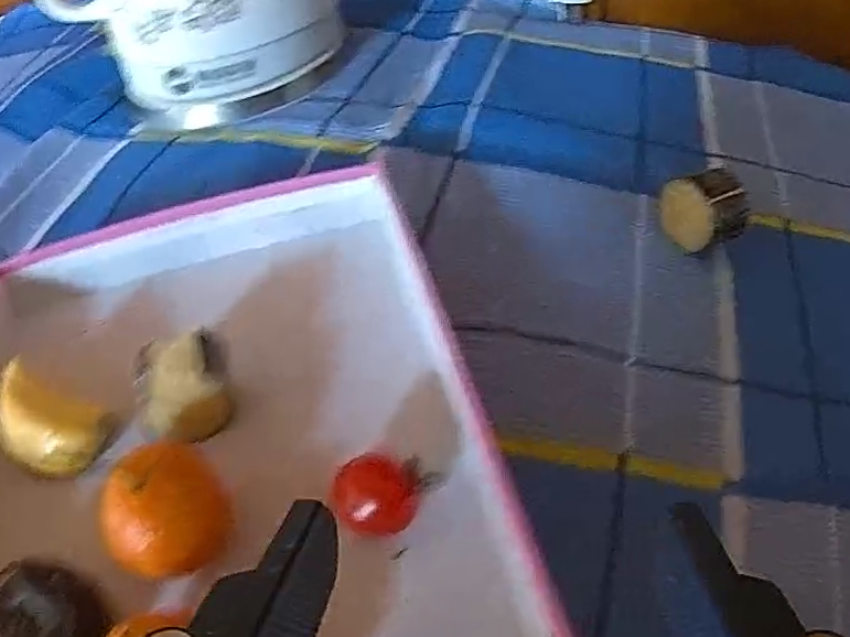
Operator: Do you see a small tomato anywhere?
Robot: Yes.
